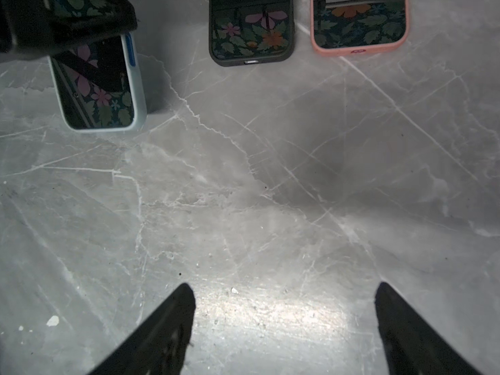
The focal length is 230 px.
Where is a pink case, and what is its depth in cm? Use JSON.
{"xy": [383, 47], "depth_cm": 17.6}
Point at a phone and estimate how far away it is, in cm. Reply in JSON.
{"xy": [252, 6], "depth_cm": 19.4}
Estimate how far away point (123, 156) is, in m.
0.21
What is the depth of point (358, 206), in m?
0.18
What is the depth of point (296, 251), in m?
0.18
